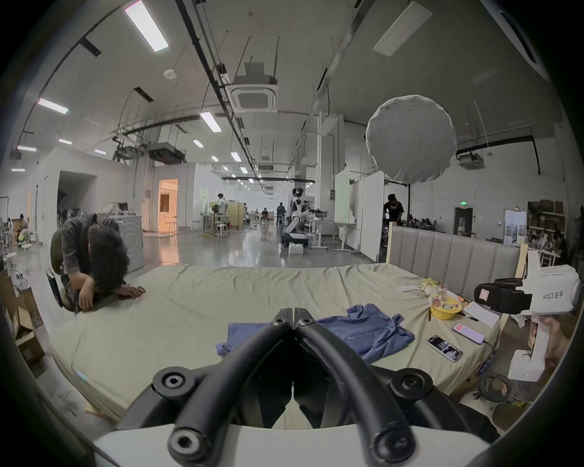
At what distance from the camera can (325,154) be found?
6105mm

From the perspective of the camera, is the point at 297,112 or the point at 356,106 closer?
the point at 356,106

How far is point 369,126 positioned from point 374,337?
1463mm

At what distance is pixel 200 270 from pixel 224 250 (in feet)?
9.819

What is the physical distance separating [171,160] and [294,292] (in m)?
7.610

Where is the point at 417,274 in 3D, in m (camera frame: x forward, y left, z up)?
(1.061, -0.938, -0.299)

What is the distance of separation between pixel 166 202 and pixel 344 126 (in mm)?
8301

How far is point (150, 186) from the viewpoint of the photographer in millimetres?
5640

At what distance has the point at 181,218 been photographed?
245.63 inches

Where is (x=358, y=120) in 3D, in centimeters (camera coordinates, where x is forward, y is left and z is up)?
(581.1, -273.2, 470.4)

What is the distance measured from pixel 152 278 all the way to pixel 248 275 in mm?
660

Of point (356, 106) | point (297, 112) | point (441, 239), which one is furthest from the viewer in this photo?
point (297, 112)

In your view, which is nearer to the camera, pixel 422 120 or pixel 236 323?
pixel 236 323

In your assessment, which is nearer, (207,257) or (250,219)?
(207,257)

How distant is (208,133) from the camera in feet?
19.950

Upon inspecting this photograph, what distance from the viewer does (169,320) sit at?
510mm

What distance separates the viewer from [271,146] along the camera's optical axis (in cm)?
758.4

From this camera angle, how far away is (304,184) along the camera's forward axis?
750.8cm

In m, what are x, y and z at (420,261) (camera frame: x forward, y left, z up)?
(1.038, -0.942, -0.197)

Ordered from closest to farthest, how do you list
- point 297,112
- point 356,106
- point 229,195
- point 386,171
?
point 386,171 → point 356,106 → point 297,112 → point 229,195

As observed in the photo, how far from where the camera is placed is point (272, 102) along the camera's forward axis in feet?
9.525

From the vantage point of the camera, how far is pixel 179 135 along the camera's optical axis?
5.533 metres

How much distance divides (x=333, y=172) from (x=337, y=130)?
6.065 feet
